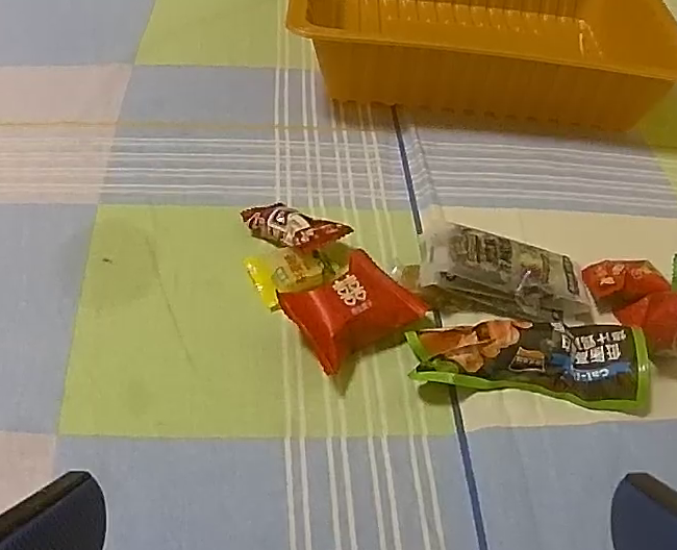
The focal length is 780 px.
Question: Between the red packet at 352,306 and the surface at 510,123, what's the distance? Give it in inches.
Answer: Around 8.6 inches

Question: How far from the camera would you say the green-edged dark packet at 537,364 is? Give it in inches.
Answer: Around 13.3 inches

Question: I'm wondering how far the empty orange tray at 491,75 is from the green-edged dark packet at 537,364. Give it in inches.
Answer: Around 8.1 inches

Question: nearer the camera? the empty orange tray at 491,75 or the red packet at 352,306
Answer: The red packet

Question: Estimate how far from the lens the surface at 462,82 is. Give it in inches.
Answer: Around 18.6 inches

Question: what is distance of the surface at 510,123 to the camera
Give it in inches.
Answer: Around 19.6 inches

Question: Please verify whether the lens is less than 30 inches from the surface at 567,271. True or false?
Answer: True

